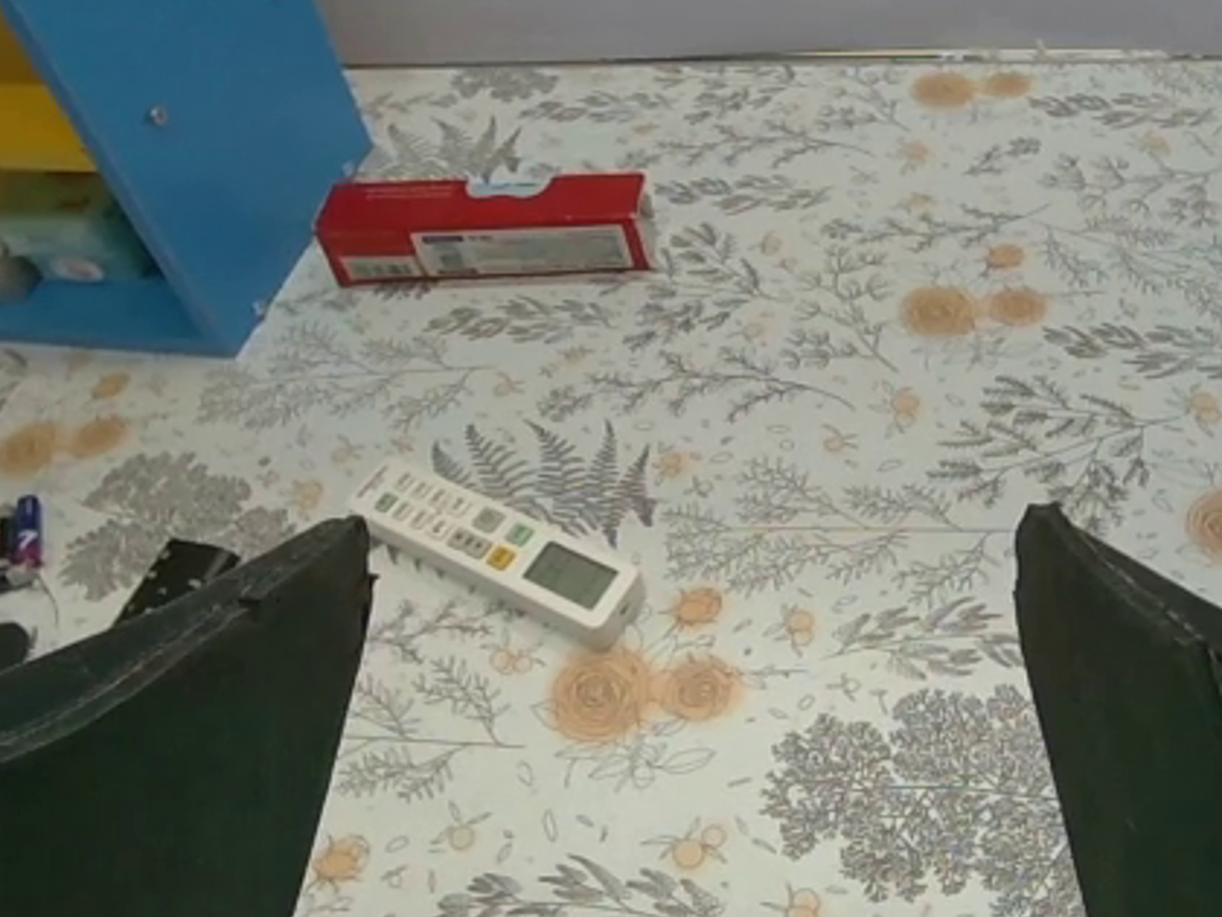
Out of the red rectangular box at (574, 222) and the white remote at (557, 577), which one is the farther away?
red rectangular box
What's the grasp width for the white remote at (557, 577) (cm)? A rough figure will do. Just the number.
4
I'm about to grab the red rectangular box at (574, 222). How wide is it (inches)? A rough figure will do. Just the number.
2
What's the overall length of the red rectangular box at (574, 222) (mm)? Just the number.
188
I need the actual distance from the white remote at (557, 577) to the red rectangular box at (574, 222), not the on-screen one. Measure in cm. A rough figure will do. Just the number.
21
